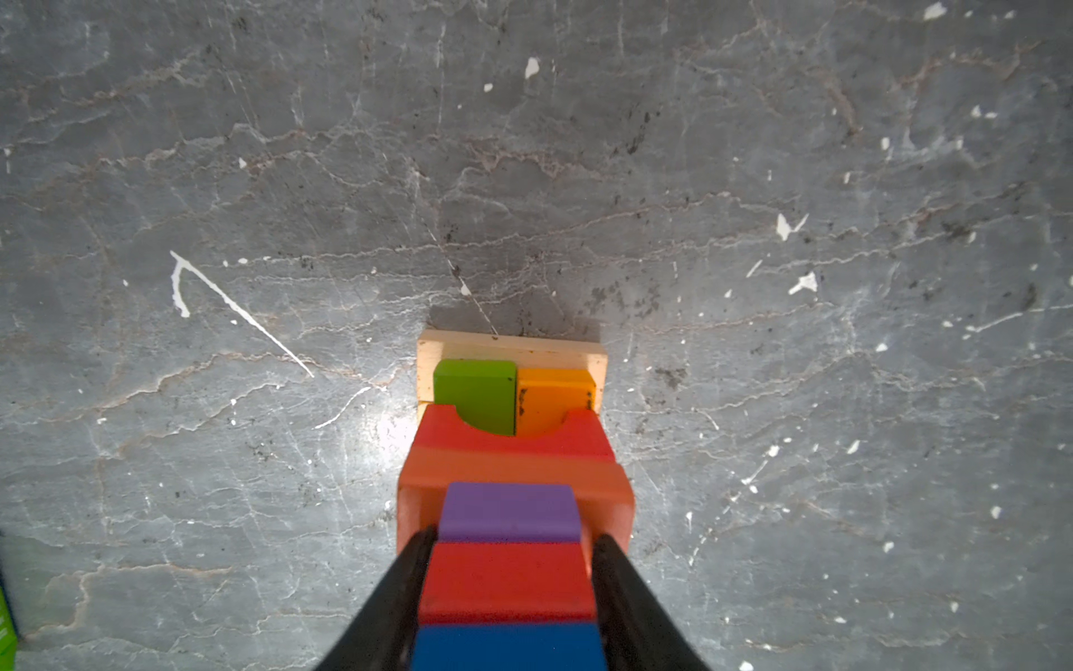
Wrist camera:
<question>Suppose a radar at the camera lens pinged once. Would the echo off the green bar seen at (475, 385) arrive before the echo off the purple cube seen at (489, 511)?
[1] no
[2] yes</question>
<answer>1</answer>
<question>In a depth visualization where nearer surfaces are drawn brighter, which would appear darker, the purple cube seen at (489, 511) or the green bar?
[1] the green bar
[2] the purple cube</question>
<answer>1</answer>
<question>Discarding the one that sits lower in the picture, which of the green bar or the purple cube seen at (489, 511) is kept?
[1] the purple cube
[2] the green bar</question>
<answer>2</answer>
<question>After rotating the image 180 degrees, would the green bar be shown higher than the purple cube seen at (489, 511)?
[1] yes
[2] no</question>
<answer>2</answer>
